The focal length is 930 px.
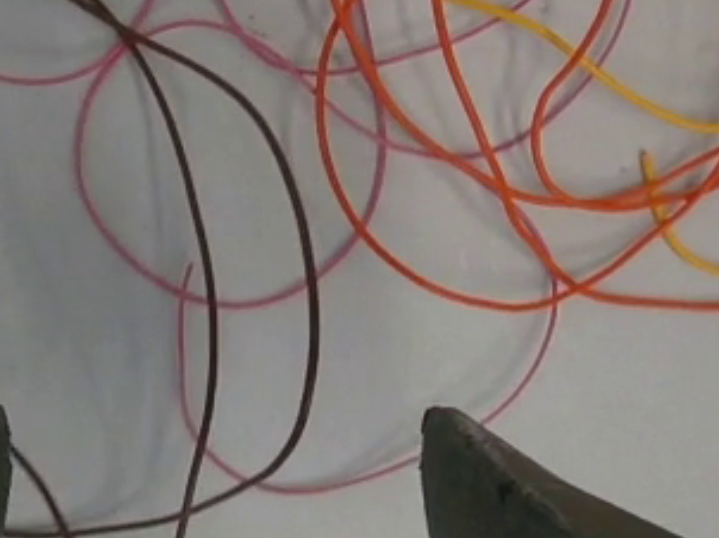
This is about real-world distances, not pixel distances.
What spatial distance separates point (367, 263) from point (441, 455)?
9.0 centimetres

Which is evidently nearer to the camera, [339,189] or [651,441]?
[339,189]

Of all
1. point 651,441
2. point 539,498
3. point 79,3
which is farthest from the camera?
point 651,441

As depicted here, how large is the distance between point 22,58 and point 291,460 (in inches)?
4.45

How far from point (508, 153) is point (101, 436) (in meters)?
0.117

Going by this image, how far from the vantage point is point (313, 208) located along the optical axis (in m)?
0.218

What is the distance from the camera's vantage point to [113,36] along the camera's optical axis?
0.203 metres

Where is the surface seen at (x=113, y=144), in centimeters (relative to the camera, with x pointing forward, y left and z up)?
(20.6, 5.6, 2.8)

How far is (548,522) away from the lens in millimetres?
99

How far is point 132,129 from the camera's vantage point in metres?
0.207

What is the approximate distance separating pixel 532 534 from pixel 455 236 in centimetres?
13.2

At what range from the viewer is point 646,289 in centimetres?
23.9

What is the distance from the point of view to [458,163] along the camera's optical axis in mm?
221

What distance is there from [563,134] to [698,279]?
5.1 cm

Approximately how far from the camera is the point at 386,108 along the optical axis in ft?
0.704

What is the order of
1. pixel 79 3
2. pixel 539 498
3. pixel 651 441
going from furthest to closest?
pixel 651 441 → pixel 79 3 → pixel 539 498

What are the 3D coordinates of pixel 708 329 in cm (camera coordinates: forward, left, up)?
(24.4, -8.5, -1.5)

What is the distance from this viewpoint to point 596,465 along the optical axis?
244 millimetres

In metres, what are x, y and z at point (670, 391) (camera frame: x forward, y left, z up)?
(0.245, -0.077, -0.031)

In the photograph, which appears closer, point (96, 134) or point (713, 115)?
point (96, 134)

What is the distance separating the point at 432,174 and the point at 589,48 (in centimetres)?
4.6

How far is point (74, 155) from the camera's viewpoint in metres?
0.205

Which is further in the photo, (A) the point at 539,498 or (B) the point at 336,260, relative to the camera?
(B) the point at 336,260
